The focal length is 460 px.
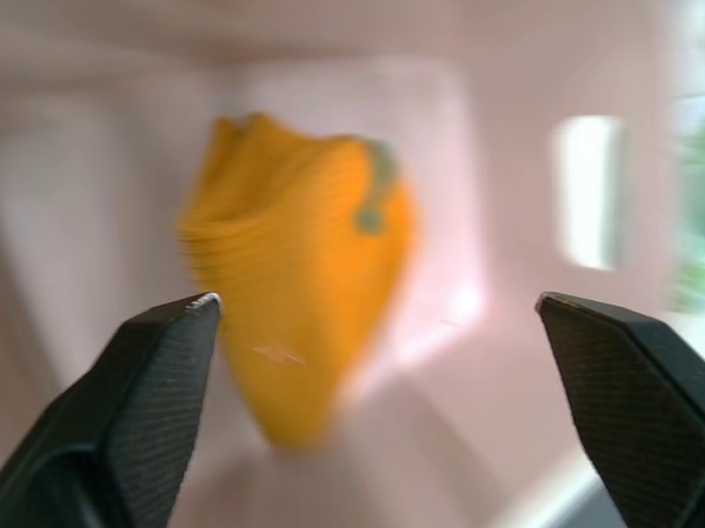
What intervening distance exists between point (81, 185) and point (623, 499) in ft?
0.520

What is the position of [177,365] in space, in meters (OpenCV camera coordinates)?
(-0.028, 0.016, 0.074)

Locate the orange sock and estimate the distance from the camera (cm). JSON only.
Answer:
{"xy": [304, 298], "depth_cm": 15.5}

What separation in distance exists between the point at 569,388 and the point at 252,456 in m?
0.134

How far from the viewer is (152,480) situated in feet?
0.214

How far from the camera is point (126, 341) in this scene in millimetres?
69

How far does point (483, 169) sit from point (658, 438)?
18.1 centimetres

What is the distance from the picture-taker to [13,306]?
137 mm

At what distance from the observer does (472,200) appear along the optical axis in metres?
0.239

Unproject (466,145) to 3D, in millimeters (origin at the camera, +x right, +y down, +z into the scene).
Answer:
(57, -60, 232)

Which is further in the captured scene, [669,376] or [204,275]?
[204,275]

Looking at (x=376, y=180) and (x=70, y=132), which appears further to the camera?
(x=376, y=180)

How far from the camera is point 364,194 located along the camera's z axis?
172mm

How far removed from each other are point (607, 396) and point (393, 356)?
0.157 meters

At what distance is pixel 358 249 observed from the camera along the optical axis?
0.573ft

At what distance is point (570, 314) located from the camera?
0.091 metres

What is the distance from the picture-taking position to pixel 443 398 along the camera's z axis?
0.671 ft

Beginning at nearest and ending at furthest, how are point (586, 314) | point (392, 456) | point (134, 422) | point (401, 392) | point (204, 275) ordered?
point (134, 422) → point (586, 314) → point (204, 275) → point (392, 456) → point (401, 392)
